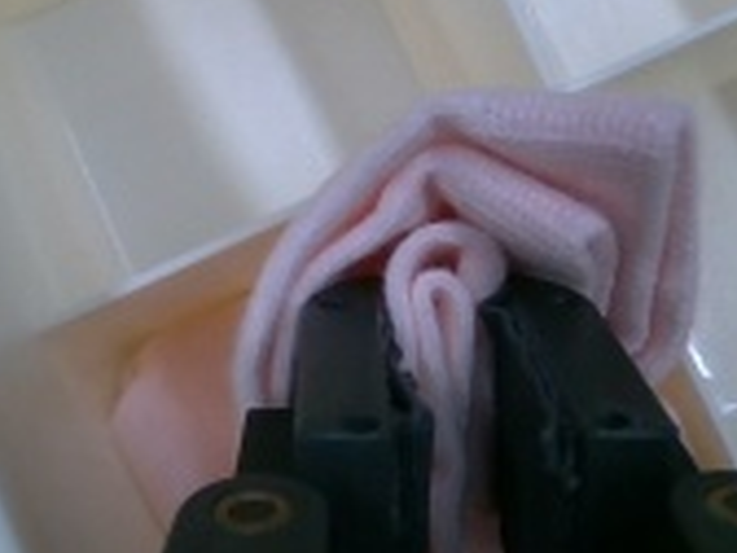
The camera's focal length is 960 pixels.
camera distance: the point at (x=46, y=199) less than the point at (x=357, y=445)? Nope
Could you tell me how far apart the point at (x=46, y=199) and the point at (x=730, y=489) really are in inches? Digits only. 4.4
The point at (x=690, y=537) is it farther from camera than the point at (x=177, y=94)? Nope
Quick check: how far is the point at (x=690, y=537) from the point at (x=357, y=445) in inches? Digits only. 1.0
